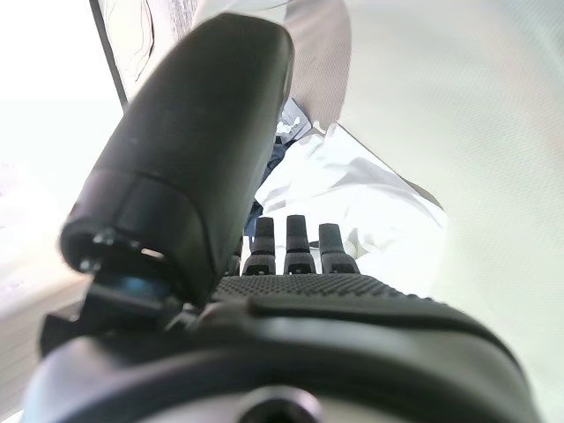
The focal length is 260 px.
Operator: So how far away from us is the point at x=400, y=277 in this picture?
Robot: 0.353 m
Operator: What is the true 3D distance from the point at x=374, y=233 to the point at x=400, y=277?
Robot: 0.069 m
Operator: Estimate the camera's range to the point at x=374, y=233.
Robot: 0.347 m
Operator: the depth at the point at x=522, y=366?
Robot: 0.305 m
